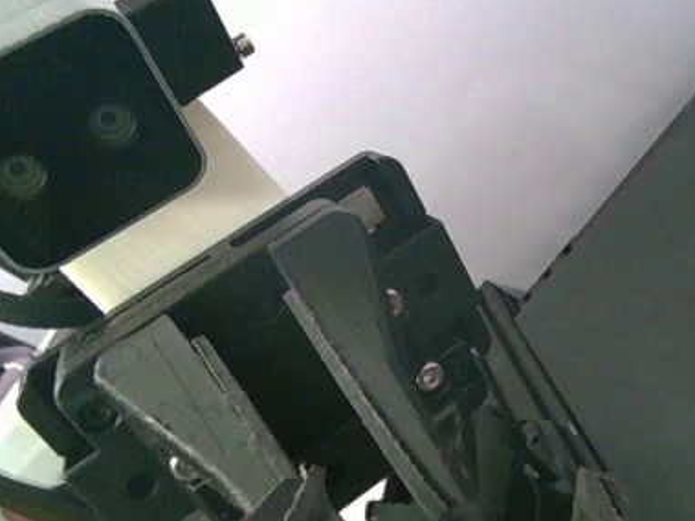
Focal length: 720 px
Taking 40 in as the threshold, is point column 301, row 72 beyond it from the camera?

No

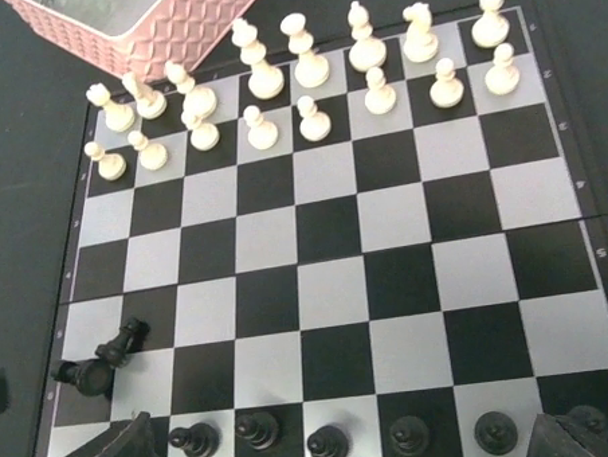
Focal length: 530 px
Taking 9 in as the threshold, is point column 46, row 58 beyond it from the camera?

Yes

